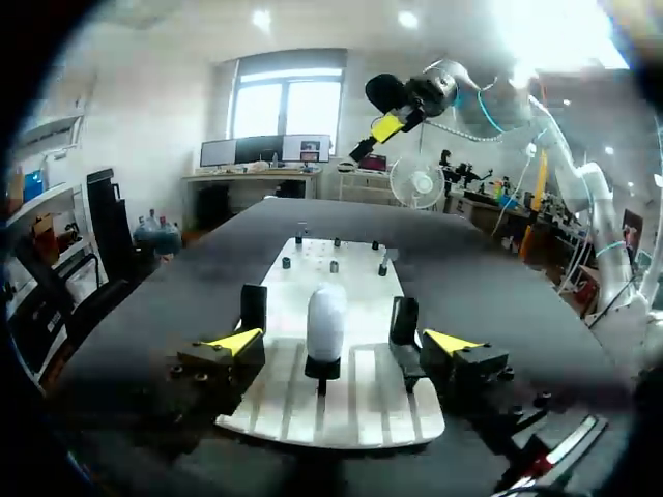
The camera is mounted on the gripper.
The surface at column 266, row 112 is more remote from the camera than the surface at column 365, row 216 by 1864 millimeters.
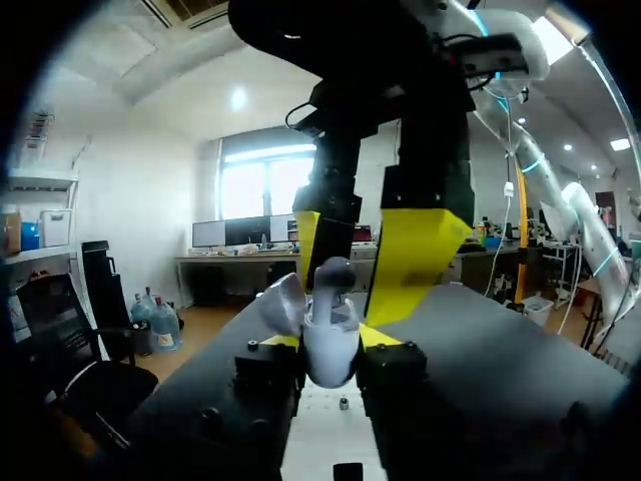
The surface at column 236, row 297 is more remote from the camera than the surface at column 257, row 94 by 1007 millimeters.
